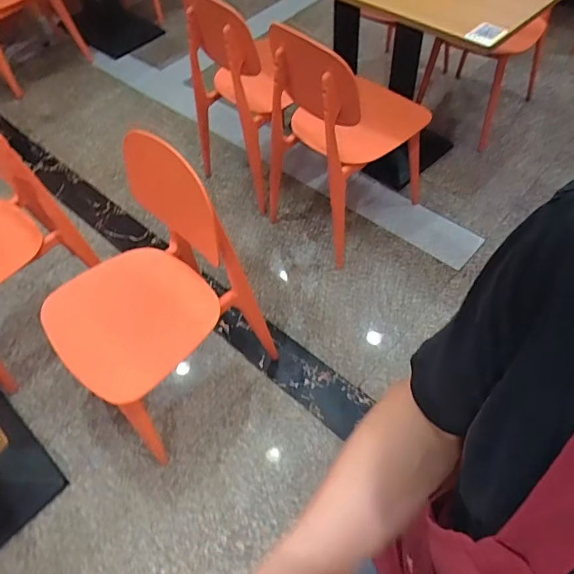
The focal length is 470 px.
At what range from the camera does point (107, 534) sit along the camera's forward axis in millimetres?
1314

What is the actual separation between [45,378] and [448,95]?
2352mm

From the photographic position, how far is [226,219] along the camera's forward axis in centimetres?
200.2

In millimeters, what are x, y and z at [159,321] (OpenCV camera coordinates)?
(-337, 92, 1247)

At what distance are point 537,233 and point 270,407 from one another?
4.465ft

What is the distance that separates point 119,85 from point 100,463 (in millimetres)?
1933

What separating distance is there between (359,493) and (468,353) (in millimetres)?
146

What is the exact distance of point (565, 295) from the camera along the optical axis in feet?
0.647

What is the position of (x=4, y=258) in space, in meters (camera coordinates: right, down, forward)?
(-0.836, -0.085, 1.390)

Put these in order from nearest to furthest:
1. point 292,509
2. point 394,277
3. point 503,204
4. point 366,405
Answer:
point 292,509 → point 366,405 → point 394,277 → point 503,204

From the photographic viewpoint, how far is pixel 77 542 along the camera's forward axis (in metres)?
1.304

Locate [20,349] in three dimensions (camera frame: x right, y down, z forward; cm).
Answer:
(-98.3, 23.1, 173.2)

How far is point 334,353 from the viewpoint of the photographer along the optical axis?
5.267 feet

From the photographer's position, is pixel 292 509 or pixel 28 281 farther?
pixel 28 281

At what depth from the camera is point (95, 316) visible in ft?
4.071

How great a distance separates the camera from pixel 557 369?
0.202 metres

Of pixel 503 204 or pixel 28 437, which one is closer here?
pixel 28 437

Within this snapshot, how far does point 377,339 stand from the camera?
164.4 centimetres

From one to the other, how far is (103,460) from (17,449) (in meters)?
0.245

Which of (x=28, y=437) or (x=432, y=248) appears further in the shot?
(x=432, y=248)

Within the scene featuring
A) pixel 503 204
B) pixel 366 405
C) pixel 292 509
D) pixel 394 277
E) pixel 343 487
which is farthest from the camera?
pixel 503 204

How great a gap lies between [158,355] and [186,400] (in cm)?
39.5

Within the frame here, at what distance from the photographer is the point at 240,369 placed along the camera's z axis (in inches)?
62.07
